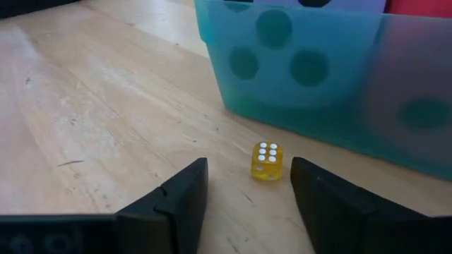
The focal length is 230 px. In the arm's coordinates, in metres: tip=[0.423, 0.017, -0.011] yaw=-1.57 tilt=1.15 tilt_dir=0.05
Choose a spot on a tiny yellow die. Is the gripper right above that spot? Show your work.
Tiny yellow die: at (268, 161)
Where the gripper would land: (249, 167)
Offset right in the picture ≈ 0.009 m
Offset up in the picture ≈ -0.003 m
Picture right, in the arm's axes = (cos(yaw), sin(yaw)) = (cos(-1.57), sin(-1.57)) = (0.001, -1.000)
Picture up, in the arm's axes = (-sin(yaw), cos(yaw)) = (1.000, 0.001)
Move = offset right · picture right + offset up · picture up = 0.009 · (0.001, -1.000) + (-0.003) · (1.000, 0.001) = (-0.003, -0.009) m
New position = tip + move = (0.423, 0.017) + (-0.003, -0.009) = (0.420, 0.008) m
Length of the move = √((-0.003)² + (-0.009)²) = 0.009 m
Lined up (within 0.02 m)? 0.009 < 0.02, so yes
